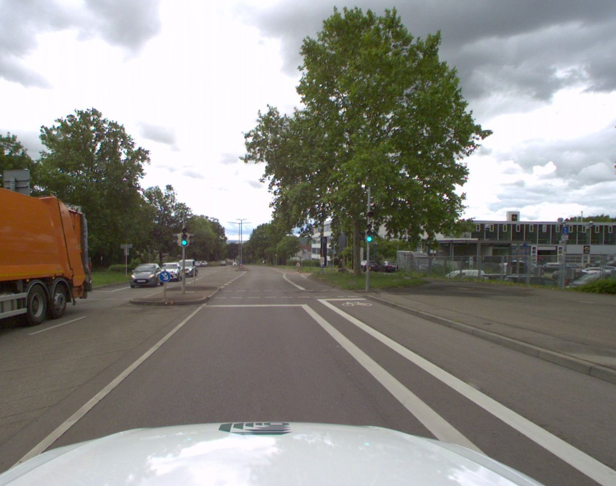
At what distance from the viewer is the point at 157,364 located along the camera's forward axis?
620 cm

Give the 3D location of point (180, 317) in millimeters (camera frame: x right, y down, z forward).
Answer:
(-3519, 2006, 11279)

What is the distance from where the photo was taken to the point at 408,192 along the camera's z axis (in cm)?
2319

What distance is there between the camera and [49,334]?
857 centimetres

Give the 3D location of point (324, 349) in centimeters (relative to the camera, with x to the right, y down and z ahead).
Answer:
(23, 178, 733)

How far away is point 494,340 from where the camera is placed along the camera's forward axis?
828 cm

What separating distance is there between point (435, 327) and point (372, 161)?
1301 centimetres

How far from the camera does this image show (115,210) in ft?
132

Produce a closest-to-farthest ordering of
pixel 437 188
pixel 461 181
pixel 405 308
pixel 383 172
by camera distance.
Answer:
pixel 405 308
pixel 383 172
pixel 437 188
pixel 461 181

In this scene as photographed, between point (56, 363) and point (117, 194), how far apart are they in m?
37.9

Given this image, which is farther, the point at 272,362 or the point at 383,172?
the point at 383,172

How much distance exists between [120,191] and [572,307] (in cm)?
4128

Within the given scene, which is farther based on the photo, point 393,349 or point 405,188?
point 405,188

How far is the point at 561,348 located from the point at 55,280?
37.6 feet

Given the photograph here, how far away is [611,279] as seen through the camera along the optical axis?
1936 cm

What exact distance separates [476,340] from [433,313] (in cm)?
300

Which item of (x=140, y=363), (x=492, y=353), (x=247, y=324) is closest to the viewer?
(x=140, y=363)

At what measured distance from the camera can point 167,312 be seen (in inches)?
495

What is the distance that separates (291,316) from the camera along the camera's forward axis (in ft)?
38.5

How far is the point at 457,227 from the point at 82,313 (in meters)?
22.7

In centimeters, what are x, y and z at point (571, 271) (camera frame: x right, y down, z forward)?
(1273, 143, 2324)

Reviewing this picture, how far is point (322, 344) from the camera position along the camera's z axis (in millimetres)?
7813

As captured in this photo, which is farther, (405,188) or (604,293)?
(405,188)
